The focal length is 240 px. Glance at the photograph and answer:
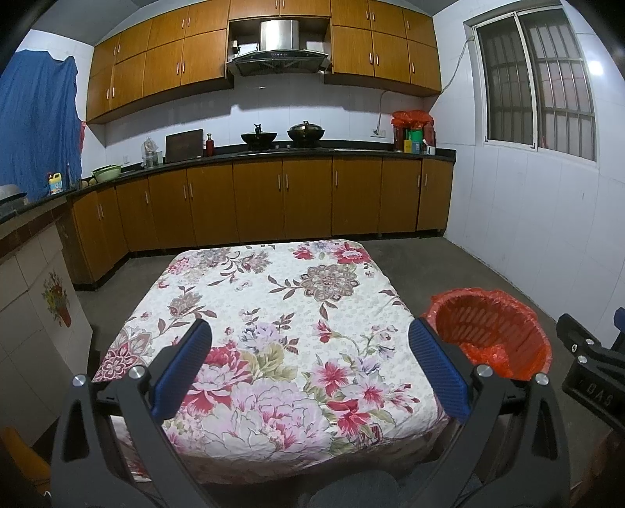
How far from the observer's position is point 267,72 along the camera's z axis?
1.75 meters

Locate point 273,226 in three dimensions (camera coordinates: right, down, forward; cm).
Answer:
(-29.6, -23.2, 187.2)

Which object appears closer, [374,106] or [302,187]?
[302,187]

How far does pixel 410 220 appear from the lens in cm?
200.8

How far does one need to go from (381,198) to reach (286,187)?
0.78 metres

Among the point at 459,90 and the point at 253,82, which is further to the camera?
the point at 253,82

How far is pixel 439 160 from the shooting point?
70.53 inches

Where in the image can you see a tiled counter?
(31,293)

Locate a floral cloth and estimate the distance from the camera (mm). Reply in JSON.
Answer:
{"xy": [274, 313], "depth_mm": 419}

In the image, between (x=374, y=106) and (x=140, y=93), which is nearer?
(x=140, y=93)

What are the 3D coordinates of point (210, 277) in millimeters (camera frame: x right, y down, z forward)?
(-240, 52, 536)

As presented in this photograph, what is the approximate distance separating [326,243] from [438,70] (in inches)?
91.61

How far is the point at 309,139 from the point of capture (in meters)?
1.82

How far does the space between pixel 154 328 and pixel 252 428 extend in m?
0.27

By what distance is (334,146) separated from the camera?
2165 mm

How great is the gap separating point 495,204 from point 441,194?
0.60m

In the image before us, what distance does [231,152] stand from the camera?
2.07 m

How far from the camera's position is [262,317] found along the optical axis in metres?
0.41

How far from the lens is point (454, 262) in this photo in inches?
65.02
